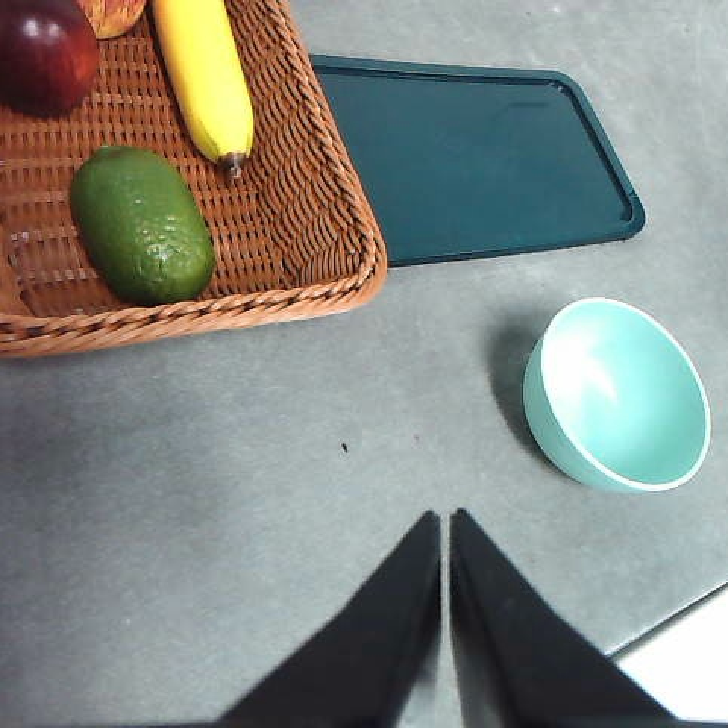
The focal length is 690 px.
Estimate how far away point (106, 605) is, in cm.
29.2
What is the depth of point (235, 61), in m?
0.386
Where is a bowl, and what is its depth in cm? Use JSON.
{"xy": [615, 402], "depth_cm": 47.1}
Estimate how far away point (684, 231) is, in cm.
59.3
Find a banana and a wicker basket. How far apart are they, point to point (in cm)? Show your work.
Banana: at (197, 44), depth ≈ 37.6 cm
Wicker basket: at (299, 246), depth ≈ 38.2 cm
Gap across the image ≈ 12.1 cm
Depth gap = 38.2 − 37.6 = 0.6 cm
Distance = √(gap across the image² + depth gap²) = √(12.1² + 0.6²) = 12.1 cm
